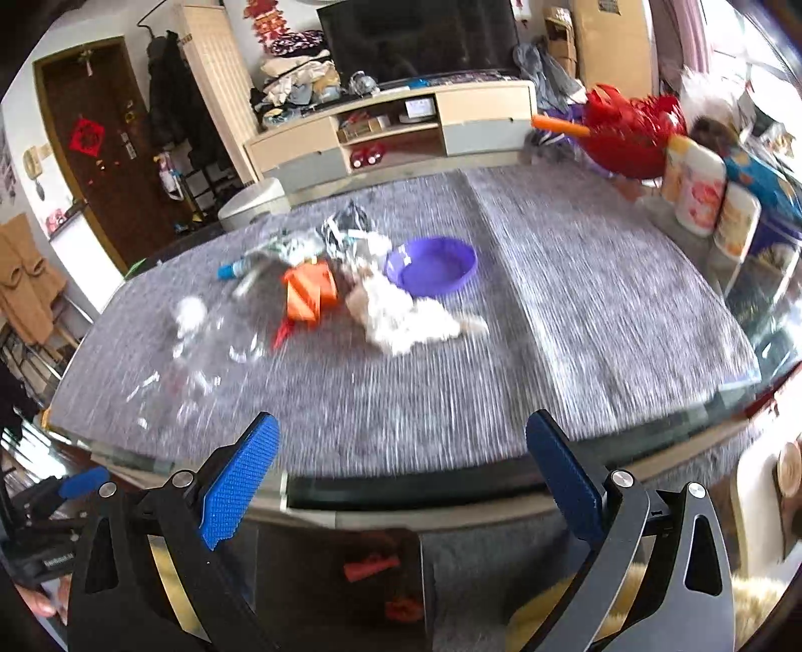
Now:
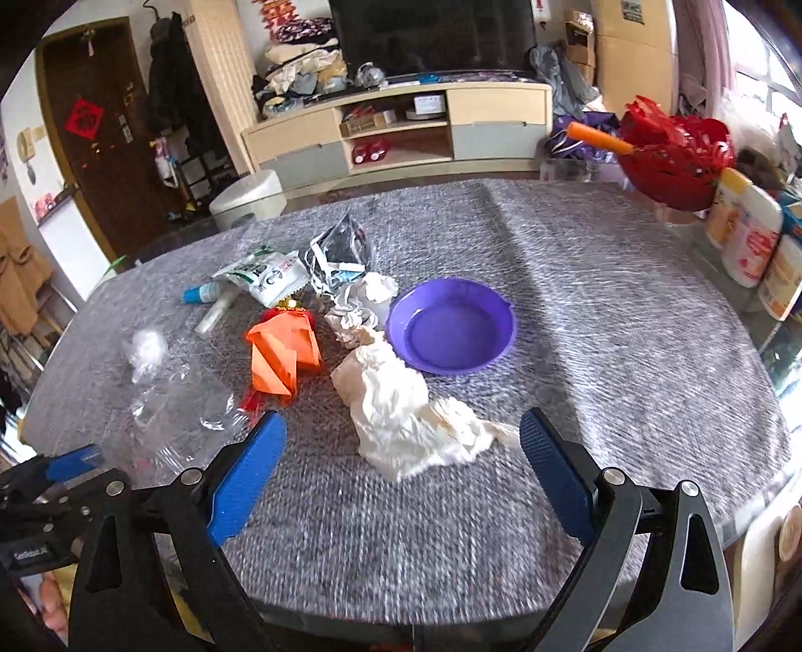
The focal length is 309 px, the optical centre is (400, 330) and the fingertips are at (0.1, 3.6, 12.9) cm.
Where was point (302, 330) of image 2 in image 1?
[324, 273]
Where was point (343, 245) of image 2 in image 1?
[349, 224]
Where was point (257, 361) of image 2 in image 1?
[291, 296]
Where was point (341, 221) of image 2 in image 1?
[347, 207]
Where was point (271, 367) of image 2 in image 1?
[302, 298]
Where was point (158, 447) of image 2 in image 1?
[199, 382]
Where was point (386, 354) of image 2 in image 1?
[383, 281]
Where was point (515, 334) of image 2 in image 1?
[478, 267]
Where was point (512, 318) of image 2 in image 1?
[474, 256]
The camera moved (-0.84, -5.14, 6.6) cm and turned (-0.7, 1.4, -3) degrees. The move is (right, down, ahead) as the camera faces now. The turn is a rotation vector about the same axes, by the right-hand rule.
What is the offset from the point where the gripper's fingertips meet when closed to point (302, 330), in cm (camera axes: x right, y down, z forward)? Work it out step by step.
In image 1: (324, 273)
Lens distortion: small
Without the rotation = (324, 273) rotated by (0.7, -1.4, 3) degrees = (319, 265)
Parallax in y = 265 - 330 = -65 px
Pixels from centre = 265 - 330 = -65 px
Depth = (focal length * move down - pixels from centre * move ahead) / parallax = (309 * (-5.14) - (-65) * 6.6) / (-65) = (-1588.26 - (-429)) / (-65) = -1159.26 / (-65) = 17.8 cm
Right of the camera: about -5.8 cm
Down from the camera: about 0.0 cm
From the fingertips = (right, down, depth) - fingertips = (-5.8, 0.0, 17.8) - (0.1, 3.6, 12.9) = (-5.9, -3.6, 4.9) cm
Would the fingertips close on that exact spot? no
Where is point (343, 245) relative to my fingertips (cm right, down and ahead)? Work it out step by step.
In image 1: (349, 224)
Lens distortion: too large to triangulate
Estimated depth: about 22.5 cm
Right of the camera: about -4.3 cm
Down from the camera: about -6.4 cm
From the fingertips = (right, down, depth) - fingertips = (-4.3, -6.4, 22.5) - (0.1, 3.6, 12.9) = (-4.4, -10.0, 9.6) cm
Would the fingertips close on that exact spot? no
